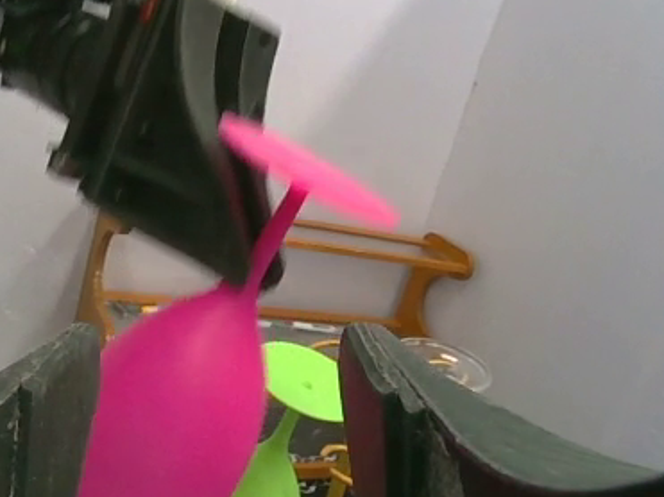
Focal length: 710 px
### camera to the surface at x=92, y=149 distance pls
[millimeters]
285 mm

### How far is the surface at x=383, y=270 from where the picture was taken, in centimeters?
105.5 cm

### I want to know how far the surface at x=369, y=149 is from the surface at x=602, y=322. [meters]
0.361 m

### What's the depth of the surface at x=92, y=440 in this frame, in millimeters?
247 mm

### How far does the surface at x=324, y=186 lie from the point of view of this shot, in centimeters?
23.1 cm

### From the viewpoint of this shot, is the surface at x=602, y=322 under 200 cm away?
yes

